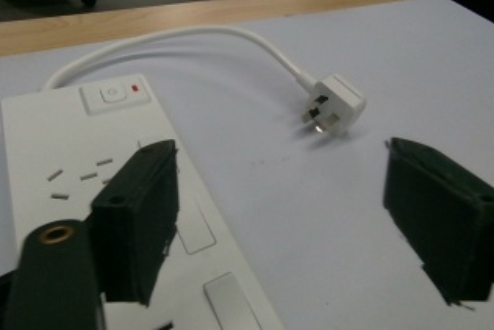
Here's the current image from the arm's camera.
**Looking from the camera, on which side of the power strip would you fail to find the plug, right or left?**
left

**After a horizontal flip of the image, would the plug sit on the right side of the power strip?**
no

